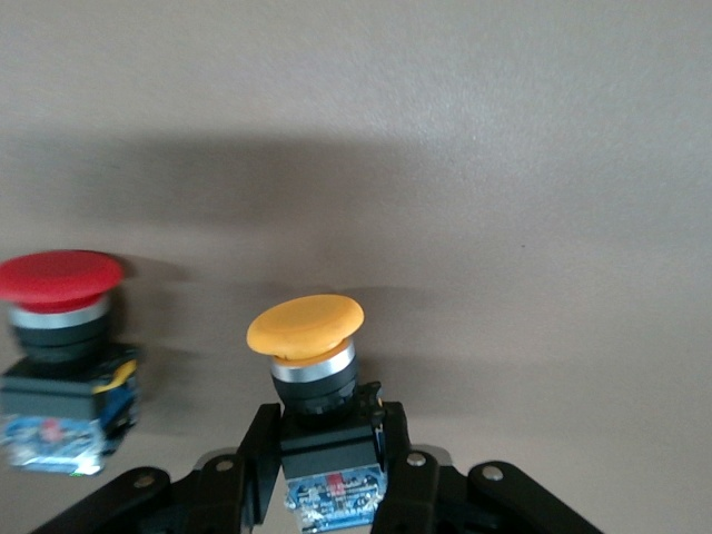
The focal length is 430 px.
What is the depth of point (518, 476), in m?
0.107
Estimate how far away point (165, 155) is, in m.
0.159
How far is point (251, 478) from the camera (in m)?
0.121
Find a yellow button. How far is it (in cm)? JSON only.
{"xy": [305, 327], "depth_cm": 14.3}
